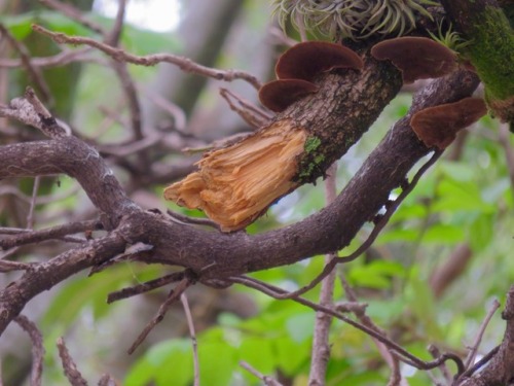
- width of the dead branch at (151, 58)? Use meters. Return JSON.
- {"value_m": 0.010}
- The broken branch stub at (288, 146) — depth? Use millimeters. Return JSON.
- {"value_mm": 788}
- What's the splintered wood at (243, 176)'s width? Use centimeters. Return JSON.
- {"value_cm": 5.1}
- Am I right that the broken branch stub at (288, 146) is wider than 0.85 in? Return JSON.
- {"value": true}
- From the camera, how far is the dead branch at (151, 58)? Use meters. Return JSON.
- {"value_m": 0.951}
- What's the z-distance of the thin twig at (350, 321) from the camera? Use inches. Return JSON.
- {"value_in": 35.7}
